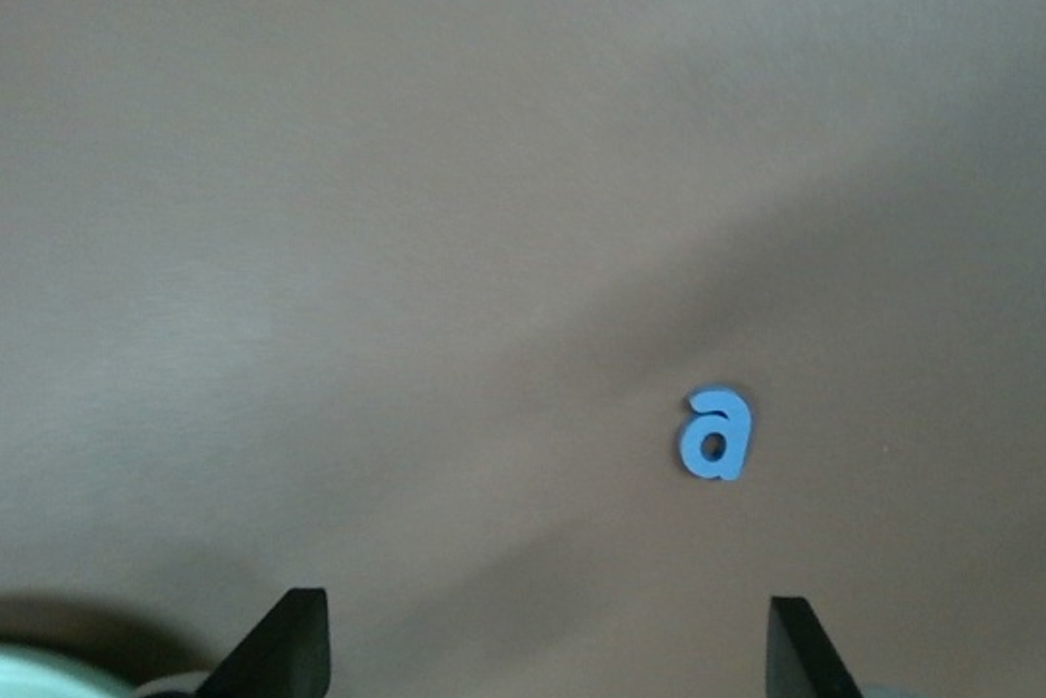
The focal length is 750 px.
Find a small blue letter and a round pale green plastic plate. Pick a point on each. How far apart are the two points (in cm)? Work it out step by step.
Small blue letter: pixel (725, 417), depth ~ 27.2 cm
Round pale green plastic plate: pixel (52, 689), depth ~ 27.3 cm
Offset in the image plane ~ 26.7 cm
Depth offset = 27.3 - 27.2 = 0.1 cm
Total distance = sqrt(offset in the image plane**2 + depth offset**2) = sqrt(26.7**2 + 0.1**2) = 26.7 cm
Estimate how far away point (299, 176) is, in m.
0.253
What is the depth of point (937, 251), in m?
0.270
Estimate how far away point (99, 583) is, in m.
0.278
